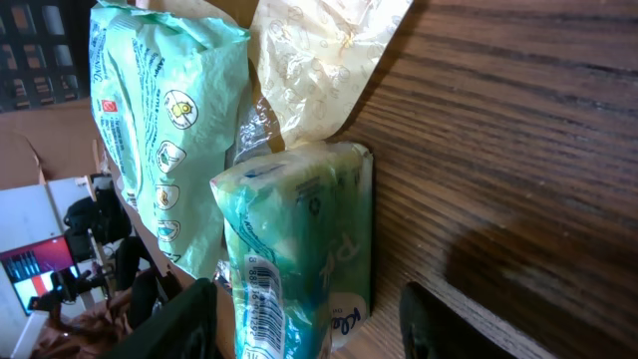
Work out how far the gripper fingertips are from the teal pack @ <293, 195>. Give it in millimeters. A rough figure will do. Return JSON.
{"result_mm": 32}
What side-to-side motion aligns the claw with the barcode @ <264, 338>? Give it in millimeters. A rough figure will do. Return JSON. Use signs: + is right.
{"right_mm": -16}
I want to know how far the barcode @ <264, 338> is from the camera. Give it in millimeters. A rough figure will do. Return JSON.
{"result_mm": 102}
